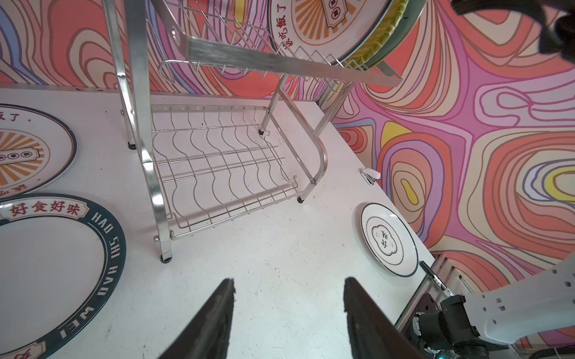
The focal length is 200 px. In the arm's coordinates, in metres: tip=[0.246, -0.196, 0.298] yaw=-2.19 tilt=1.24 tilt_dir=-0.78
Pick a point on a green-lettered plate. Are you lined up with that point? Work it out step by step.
Green-lettered plate: at (102, 248)
Where the gripper would land if lowered vertically: (198, 347)
Offset right in the picture ≈ -0.162 m
Offset up in the picture ≈ 0.100 m
Picture right, in the arm's axes = (cos(yaw), sin(yaw)) = (cos(-2.19), sin(-2.19)) = (-0.580, -0.814)
Picture up, in the arm's axes = (-sin(yaw), cos(yaw)) = (0.814, -0.580)
Move = offset right × picture right + offset up × picture up = -0.162 × (-0.580, -0.814) + 0.100 × (0.814, -0.580) = (0.175, 0.074) m
Target = tip + move = (0.246, -0.196) + (0.175, 0.074) = (0.421, -0.122) m
Distance to move = √(0.175² + 0.074²) = 0.190 m
Lined up (within 0.02 m)? 0.190 ≥ 0.02, so no
